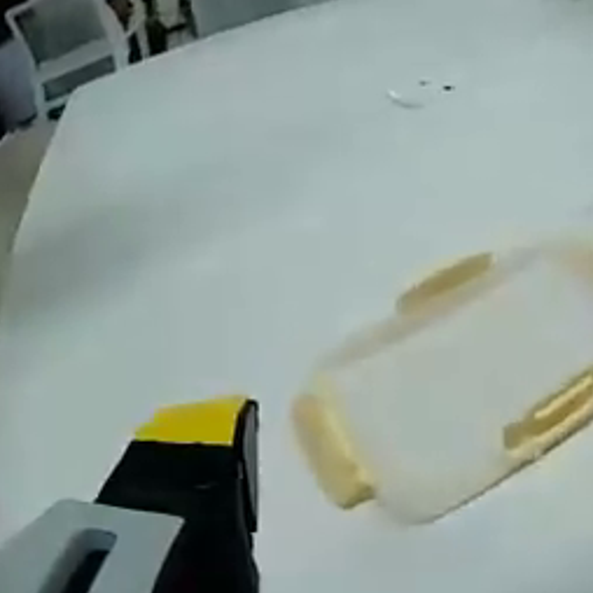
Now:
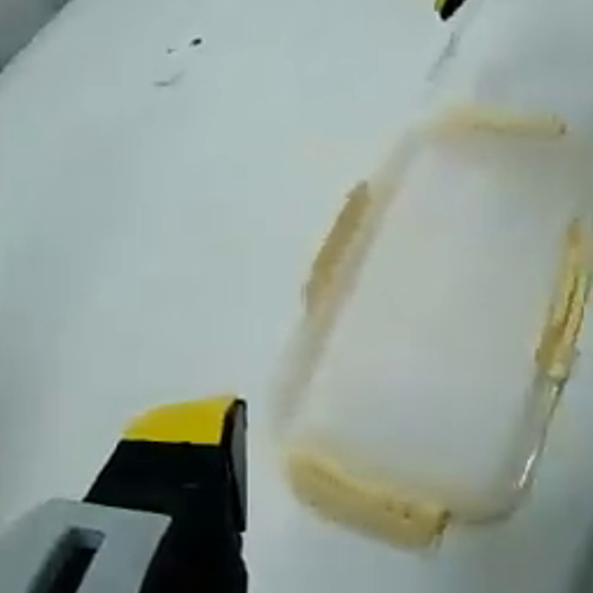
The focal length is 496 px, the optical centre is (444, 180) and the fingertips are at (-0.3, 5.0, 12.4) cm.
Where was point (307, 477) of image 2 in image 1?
[308, 412]
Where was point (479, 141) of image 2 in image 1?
out of view
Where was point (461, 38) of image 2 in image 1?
out of view
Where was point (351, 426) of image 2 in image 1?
[364, 401]
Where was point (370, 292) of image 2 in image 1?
[446, 332]
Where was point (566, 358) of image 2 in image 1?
[535, 450]
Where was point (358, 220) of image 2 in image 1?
[471, 276]
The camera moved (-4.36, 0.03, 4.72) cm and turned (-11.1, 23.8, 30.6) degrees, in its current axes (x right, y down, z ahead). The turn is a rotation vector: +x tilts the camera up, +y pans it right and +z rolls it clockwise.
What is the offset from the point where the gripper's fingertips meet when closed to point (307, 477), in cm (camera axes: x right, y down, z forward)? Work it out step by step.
Same point in image 1: (308, 412)
Lens distortion: too large to triangulate
Depth by eye ≈ 16.7 cm
Right of the camera ≈ -5.5 cm
Down from the camera ≈ 11.9 cm
Offset = (right, down, depth) − fingertips = (-5.5, 11.9, 16.7) − (-0.3, 5.0, 12.4) = (-5.2, 6.9, 4.3) cm
Between the fingers? no
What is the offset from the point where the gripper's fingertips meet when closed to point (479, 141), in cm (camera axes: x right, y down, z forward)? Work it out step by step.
Same point in image 1: out of view, so can't triangulate
Depth by eye ≈ 25.8 cm
Right of the camera = (x − centre x) × depth ÷ focal length = (479 − 444) × 25.8 ÷ 496 = 1.8 cm
Down from the camera = (y − centre y) × depth ÷ focal length = (141 − 180) × 25.8 ÷ 496 = -2.0 cm
Offset = (right, down, depth) − fingertips = (1.8, -2.0, 25.8) − (-0.3, 5.0, 12.4) = (2.1, -7.0, 13.4) cm
Between the fingers? no
